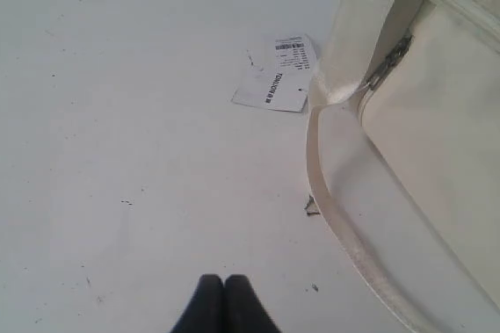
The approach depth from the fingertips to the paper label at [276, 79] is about 32.9cm.
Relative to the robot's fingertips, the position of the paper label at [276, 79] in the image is higher.
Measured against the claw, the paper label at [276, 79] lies right.
